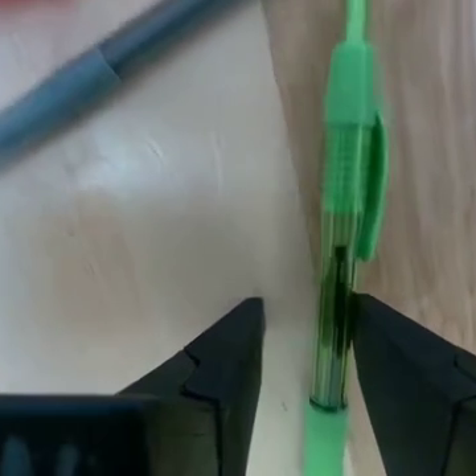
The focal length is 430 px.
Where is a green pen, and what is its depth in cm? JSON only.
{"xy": [356, 138], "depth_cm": 9.0}
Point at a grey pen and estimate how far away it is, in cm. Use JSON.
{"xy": [86, 79], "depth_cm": 9.5}
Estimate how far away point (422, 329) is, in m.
0.083
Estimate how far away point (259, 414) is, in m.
0.118
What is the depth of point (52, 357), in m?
0.111
